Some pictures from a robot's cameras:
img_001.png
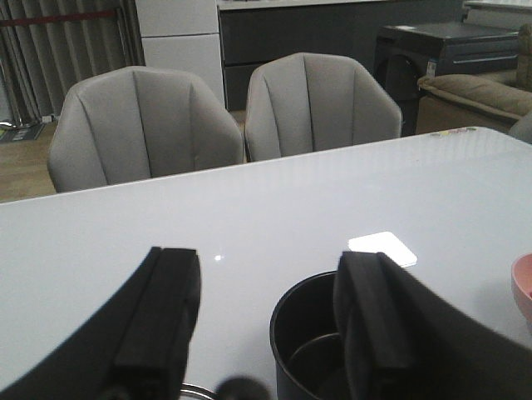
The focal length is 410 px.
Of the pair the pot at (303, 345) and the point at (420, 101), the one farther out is the point at (420, 101).
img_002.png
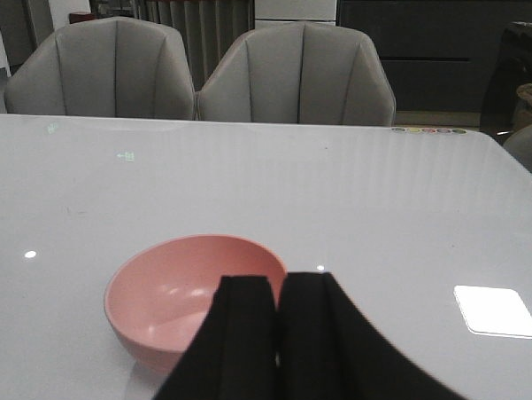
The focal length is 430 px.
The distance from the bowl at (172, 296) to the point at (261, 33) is 35.9 inches.
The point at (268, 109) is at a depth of 45.0 inches.
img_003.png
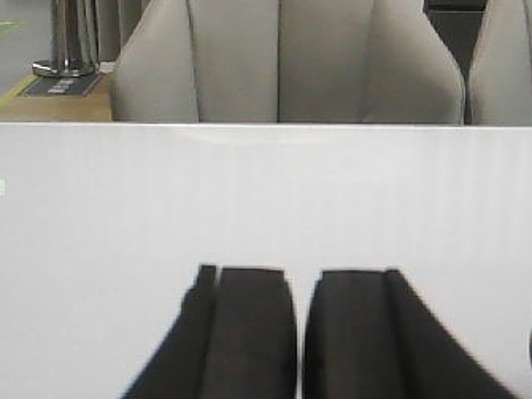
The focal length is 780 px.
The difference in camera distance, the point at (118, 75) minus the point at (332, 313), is 36.2 inches.
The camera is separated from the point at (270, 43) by 45.2 inches.
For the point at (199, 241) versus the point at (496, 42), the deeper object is the point at (496, 42).
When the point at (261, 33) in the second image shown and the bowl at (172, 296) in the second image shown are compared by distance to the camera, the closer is the bowl at (172, 296) in the second image shown.
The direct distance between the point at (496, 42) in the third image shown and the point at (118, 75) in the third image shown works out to 21.0 inches.
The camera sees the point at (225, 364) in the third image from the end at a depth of 17.7 inches.
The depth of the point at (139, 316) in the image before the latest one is 14.0 inches.
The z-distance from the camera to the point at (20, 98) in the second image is 43.1 inches.
